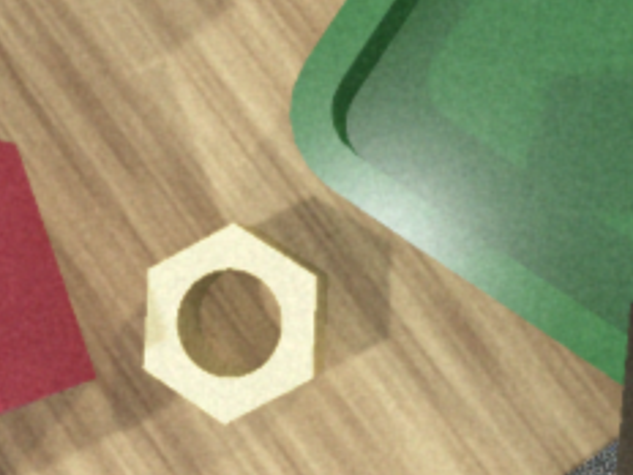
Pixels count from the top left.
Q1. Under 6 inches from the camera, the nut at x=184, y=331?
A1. no

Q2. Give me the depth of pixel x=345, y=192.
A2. 7.5 inches

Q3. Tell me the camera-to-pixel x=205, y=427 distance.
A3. 8.6 inches

